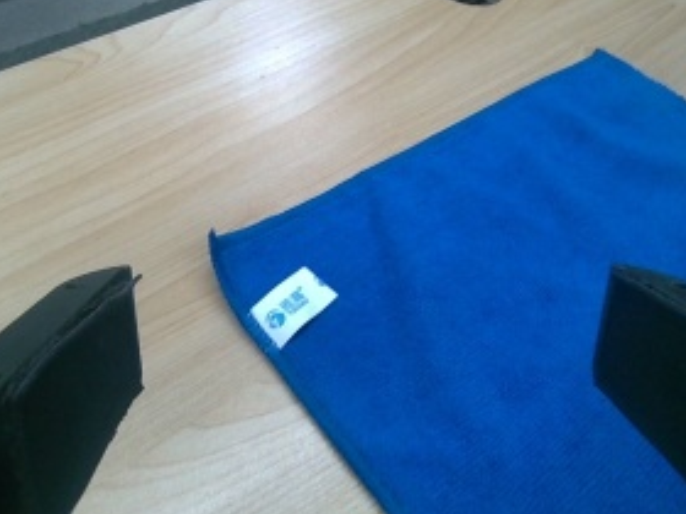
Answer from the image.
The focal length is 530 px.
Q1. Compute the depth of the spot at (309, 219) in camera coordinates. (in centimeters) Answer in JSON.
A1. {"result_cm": 25.0}

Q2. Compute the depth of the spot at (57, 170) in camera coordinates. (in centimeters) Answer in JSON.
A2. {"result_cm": 25.2}

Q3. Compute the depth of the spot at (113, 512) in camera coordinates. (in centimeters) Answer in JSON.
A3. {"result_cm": 17.3}

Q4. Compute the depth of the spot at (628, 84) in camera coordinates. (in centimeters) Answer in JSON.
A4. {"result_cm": 33.6}

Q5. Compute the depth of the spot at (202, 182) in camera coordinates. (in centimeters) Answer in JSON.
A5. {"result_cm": 25.8}

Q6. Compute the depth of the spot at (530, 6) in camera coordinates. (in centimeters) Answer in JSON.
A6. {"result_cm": 37.9}

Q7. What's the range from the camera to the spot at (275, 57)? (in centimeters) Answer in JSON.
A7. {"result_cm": 31.8}

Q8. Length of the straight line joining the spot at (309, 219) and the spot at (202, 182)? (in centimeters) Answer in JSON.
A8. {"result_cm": 5.8}

